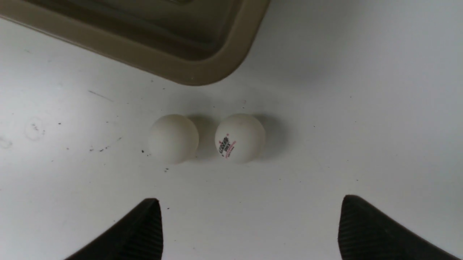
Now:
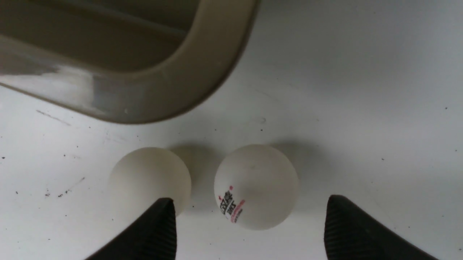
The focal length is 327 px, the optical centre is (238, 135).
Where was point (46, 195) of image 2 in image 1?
[90, 150]
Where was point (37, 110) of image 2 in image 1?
[88, 90]
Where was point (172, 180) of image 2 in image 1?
[190, 132]
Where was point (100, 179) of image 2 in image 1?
[132, 139]
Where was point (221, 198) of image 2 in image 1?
[221, 141]
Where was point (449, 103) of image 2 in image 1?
[353, 93]
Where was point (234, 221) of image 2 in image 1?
[228, 155]
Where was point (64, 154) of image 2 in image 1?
[107, 121]
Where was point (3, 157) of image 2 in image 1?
[59, 123]
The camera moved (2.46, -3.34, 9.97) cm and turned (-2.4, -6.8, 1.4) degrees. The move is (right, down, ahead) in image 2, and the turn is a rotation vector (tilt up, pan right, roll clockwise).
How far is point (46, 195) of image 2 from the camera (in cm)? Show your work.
Match in image 1: (90, 150)
Lens distortion: small
With the camera's turn undone = (90, 150) rotated by (2.4, 6.8, -1.4) degrees = (135, 139)
Shift in x = 135 - 46 = 89 px
Pixels from centre = 135 - 238 = -103 px
Depth = (focal length * move right - pixels from centre * move ahead) / shift = (327 * 2.46 - (-103) * 9.97) / 89 = (804.42 - (-1026.91)) / 89 = 1831.33 / 89 = 20.6 cm
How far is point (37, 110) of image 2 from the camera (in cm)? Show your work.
Match in image 1: (88, 90)
Lens distortion: small
With the camera's turn undone = (88, 90) rotated by (2.4, 6.8, -1.4) degrees = (131, 81)
Shift in x = 131 - 37 = 94 px
Pixels from centre = 131 - 238 = -107 px
Depth = (focal length * move right - pixels from centre * move ahead) / shift = (327 * 2.46 - (-107) * 9.97) / 94 = (804.42 - (-1066.79)) / 94 = 1871.21 / 94 = 19.9 cm
